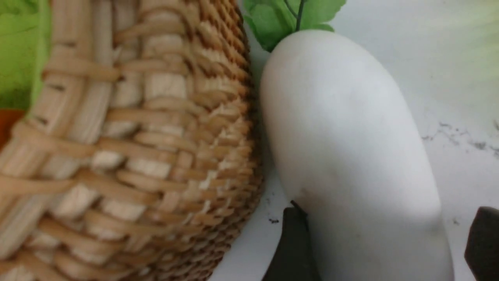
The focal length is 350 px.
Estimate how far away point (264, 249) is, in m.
0.154
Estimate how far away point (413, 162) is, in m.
0.106
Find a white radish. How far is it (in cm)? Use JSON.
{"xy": [351, 155], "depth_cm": 10.6}
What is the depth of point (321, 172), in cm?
10.9
